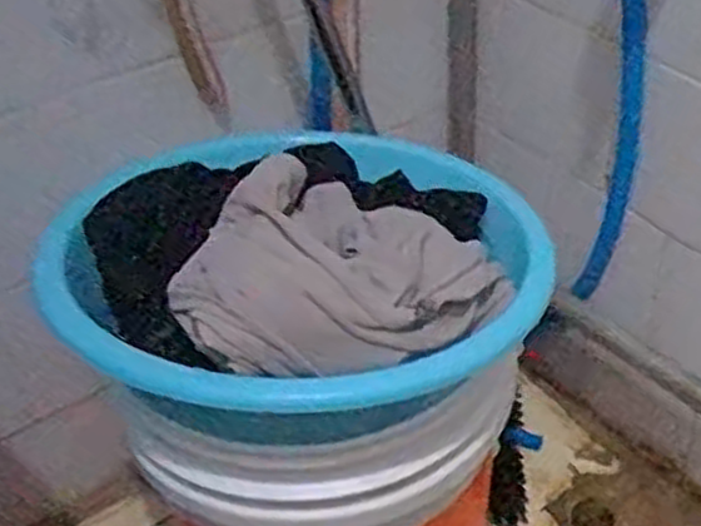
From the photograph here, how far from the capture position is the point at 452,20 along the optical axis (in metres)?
0.94

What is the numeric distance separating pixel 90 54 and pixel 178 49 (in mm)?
124

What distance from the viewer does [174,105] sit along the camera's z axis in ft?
2.79

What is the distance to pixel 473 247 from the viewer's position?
637mm

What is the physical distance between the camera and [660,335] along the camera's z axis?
909 millimetres

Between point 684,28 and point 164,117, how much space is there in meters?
0.44

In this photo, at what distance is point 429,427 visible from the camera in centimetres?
61.5

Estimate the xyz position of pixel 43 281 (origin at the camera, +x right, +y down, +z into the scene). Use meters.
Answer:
(-0.212, 0.013, 0.688)

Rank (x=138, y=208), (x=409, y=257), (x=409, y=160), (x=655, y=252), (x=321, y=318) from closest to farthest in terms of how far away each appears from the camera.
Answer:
(x=321, y=318) → (x=409, y=257) → (x=138, y=208) → (x=409, y=160) → (x=655, y=252)

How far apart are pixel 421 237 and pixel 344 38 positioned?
0.28 m

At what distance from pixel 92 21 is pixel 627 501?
69.8 cm

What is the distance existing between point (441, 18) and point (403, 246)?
43.4cm

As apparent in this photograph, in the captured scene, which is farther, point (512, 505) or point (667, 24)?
point (512, 505)

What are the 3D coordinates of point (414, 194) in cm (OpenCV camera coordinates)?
(5.2, -5.5, 78.1)

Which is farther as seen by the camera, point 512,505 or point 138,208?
point 512,505

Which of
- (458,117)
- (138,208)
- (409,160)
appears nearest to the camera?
(138,208)

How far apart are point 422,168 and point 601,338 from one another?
0.29 metres

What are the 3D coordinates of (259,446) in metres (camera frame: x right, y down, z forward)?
(-0.054, 0.110, 0.578)

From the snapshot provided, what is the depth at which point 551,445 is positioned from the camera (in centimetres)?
103.5

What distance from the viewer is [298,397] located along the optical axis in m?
0.55

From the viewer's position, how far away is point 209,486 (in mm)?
612

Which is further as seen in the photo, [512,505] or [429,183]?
[512,505]

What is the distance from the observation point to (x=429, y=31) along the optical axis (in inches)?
38.29
